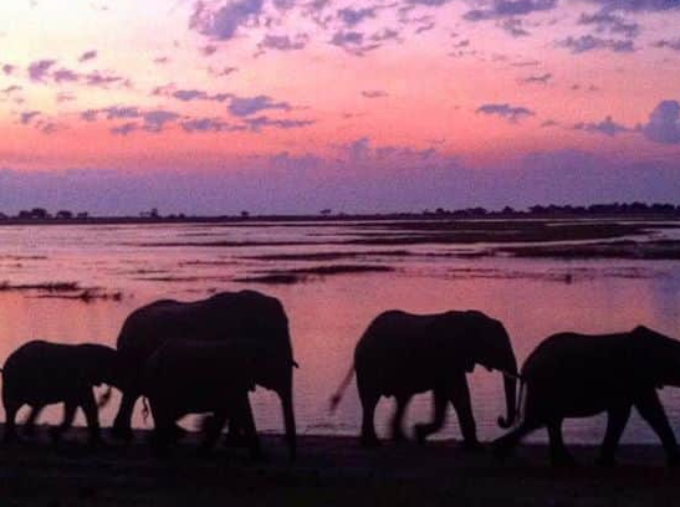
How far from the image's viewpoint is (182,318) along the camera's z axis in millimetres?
17426

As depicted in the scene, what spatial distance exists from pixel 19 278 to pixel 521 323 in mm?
26428

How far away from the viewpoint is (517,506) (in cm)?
1127

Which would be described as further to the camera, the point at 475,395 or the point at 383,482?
the point at 475,395

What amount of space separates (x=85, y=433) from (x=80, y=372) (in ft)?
5.50

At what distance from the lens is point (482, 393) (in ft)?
68.2

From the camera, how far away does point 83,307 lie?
3673cm

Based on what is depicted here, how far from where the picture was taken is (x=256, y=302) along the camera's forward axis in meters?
17.8

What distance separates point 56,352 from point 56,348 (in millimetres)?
104

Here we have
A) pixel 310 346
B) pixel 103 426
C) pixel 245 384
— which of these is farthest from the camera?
pixel 310 346

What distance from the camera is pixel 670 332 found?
27210mm

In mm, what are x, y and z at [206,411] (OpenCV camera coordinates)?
(-1431, 1716, 15389)

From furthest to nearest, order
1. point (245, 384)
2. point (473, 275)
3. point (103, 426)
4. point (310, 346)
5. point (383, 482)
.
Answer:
point (473, 275) > point (310, 346) > point (103, 426) > point (245, 384) > point (383, 482)

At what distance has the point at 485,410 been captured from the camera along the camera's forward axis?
19.3m

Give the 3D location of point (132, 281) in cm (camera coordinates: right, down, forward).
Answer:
(-698, 94, 4812)

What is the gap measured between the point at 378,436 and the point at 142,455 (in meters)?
3.49

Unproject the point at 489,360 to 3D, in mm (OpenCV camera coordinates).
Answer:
(1775, 1283, 16577)

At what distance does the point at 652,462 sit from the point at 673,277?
2999 cm

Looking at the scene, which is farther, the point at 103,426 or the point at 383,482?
the point at 103,426

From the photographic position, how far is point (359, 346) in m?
17.4

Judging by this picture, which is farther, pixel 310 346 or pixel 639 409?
pixel 310 346

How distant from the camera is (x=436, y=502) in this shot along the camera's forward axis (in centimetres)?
1160

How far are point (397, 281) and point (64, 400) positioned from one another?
91.3ft
